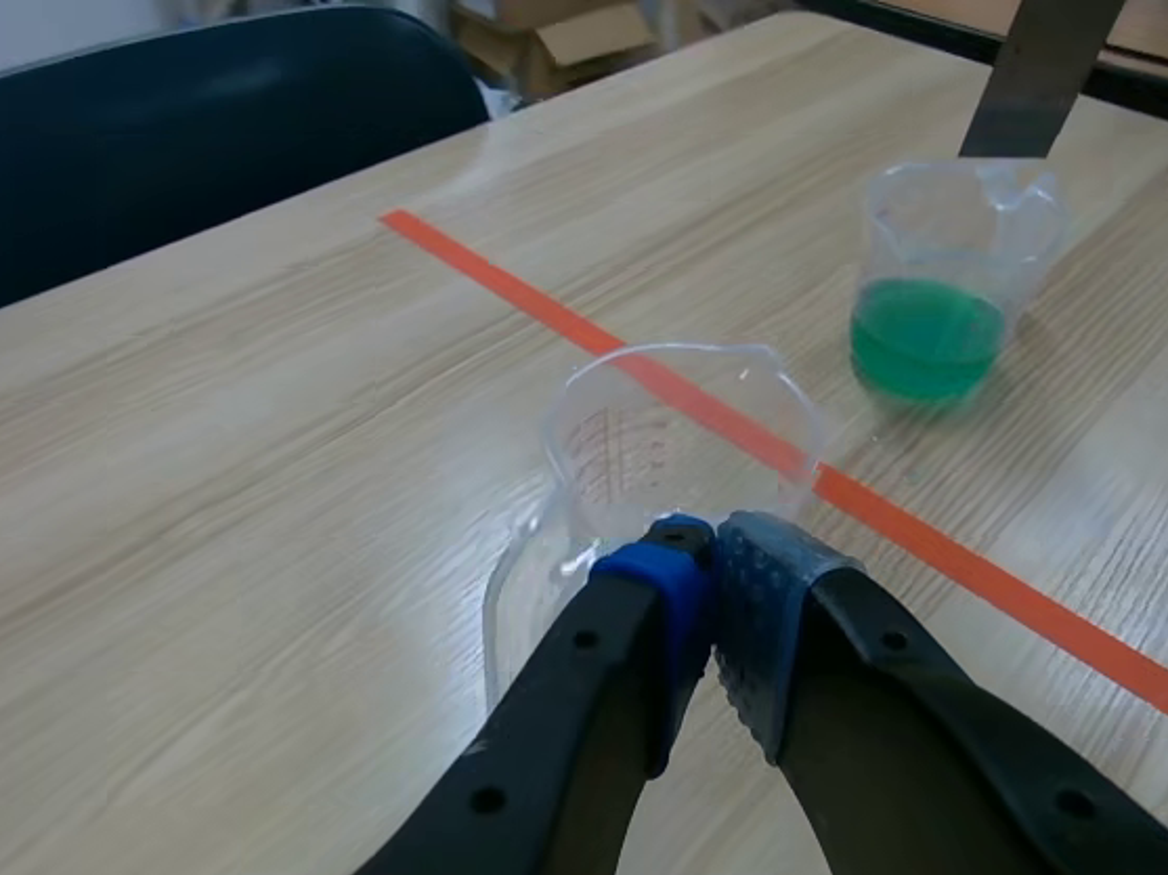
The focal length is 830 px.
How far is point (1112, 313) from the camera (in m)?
0.477
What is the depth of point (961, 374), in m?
0.408
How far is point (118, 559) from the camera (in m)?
0.337
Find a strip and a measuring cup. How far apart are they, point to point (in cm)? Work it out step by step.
Strip: pixel (1127, 666), depth ≈ 31.9 cm
Measuring cup: pixel (911, 330), depth ≈ 39.3 cm
Difference in the image plane ≈ 16.0 cm
Depth difference = 39.3 - 31.9 = 7.4 cm
Straight-line distance = √(difference in the image plane² + depth difference²) = √(16.0² + 7.4²) = 17.6 cm
